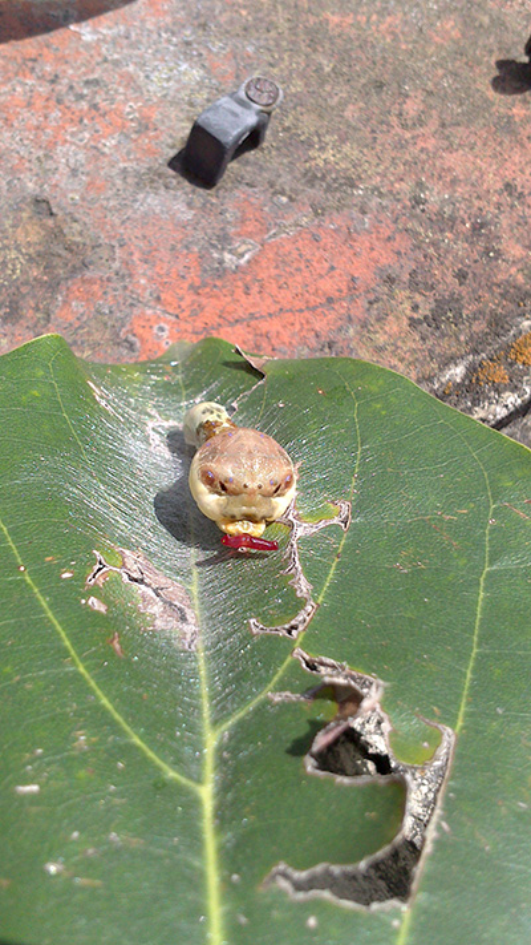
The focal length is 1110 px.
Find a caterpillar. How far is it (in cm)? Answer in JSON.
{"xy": [238, 476], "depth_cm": 17.0}
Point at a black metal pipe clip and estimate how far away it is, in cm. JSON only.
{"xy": [230, 129], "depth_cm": 24.4}
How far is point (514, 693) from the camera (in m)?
0.150
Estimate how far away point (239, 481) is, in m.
0.169
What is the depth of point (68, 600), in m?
0.153
